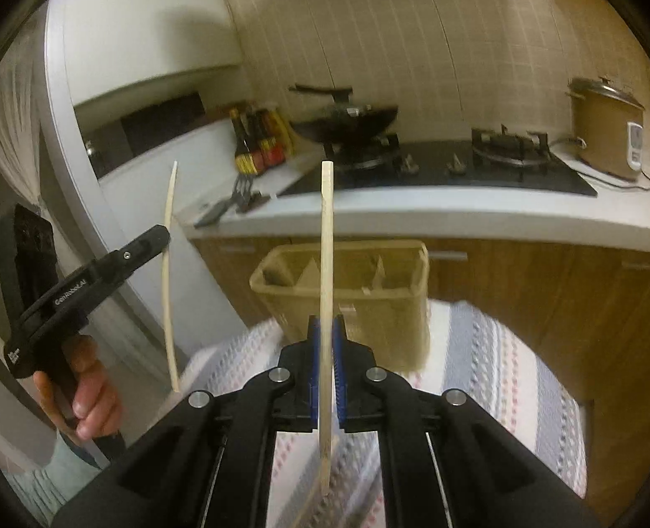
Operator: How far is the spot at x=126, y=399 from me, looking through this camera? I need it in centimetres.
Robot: 78.4 cm
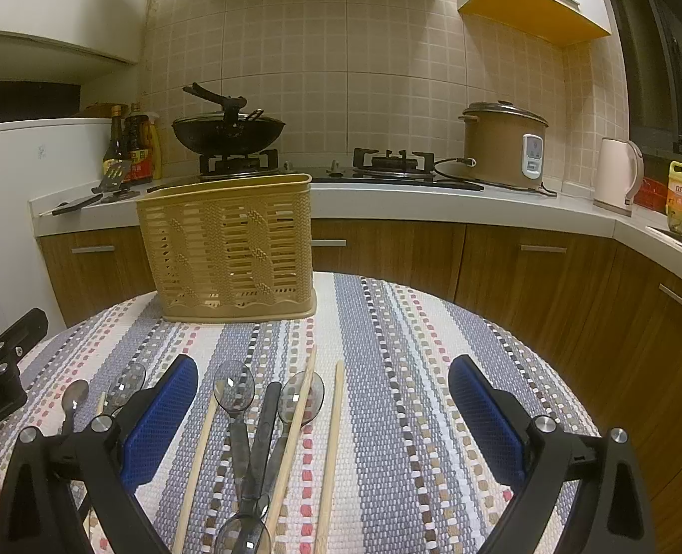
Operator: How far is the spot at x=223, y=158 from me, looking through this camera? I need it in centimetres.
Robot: 71.0 cm
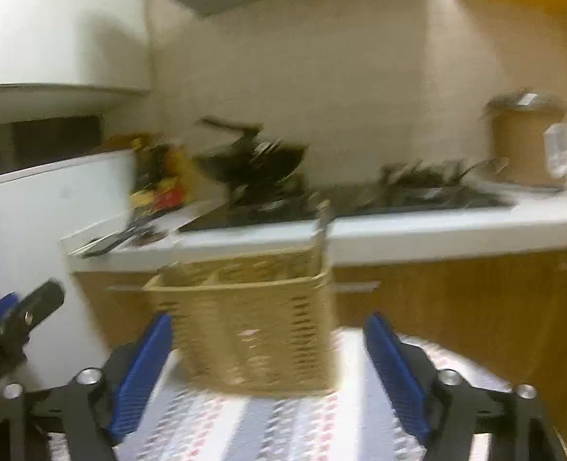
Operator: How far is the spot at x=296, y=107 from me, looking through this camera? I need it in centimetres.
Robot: 97.1 cm
